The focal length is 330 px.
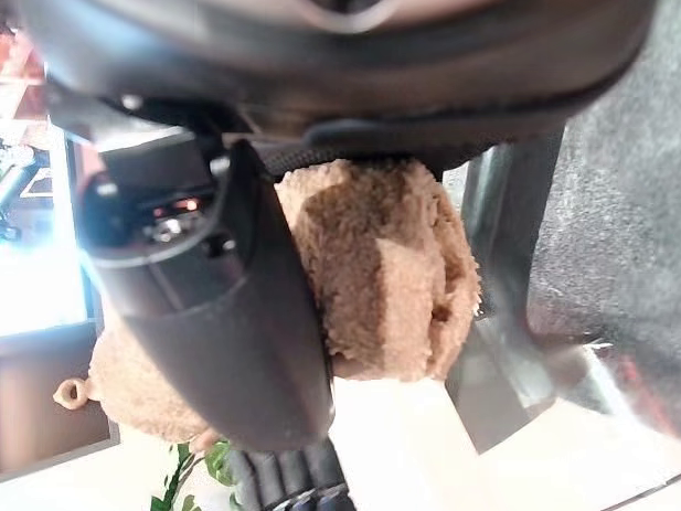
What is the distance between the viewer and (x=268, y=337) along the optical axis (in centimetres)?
7.2

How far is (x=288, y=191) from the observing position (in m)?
0.083

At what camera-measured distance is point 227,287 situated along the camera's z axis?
6.3 cm

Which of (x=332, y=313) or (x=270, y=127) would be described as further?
(x=332, y=313)

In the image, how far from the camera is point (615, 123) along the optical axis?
0.189 metres

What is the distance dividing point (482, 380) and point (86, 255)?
18.9cm

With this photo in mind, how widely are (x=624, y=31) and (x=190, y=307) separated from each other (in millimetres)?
87

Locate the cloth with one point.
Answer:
(391,267)

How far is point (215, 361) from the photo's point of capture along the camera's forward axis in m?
0.072

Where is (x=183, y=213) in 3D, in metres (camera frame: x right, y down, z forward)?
(-0.029, -0.008, 0.062)

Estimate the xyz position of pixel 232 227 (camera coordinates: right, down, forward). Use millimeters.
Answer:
(-20, -5, 60)

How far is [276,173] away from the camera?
84 millimetres

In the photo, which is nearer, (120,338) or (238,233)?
(238,233)

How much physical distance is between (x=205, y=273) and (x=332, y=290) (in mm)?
36

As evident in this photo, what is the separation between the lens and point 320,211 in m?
0.087

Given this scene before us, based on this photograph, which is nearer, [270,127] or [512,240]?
[270,127]

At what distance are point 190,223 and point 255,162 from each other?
0.017 meters

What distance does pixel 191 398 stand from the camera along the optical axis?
0.257 feet
